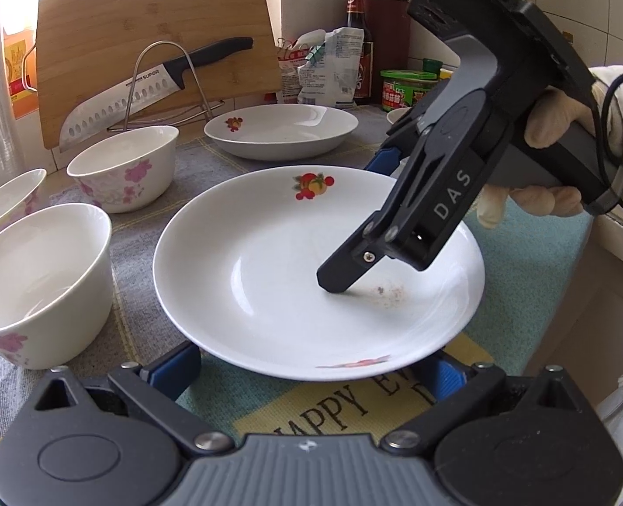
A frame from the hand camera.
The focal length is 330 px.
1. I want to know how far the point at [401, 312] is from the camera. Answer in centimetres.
Approximately 15.9 centimetres.
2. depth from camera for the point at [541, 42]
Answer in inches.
It's 3.4 inches away.
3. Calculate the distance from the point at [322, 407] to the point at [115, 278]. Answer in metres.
Around 0.159 metres.
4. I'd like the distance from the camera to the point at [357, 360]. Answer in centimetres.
That's 13.6 centimetres.
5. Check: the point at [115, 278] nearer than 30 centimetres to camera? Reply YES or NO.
YES.
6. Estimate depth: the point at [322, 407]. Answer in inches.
That's 5.1 inches.
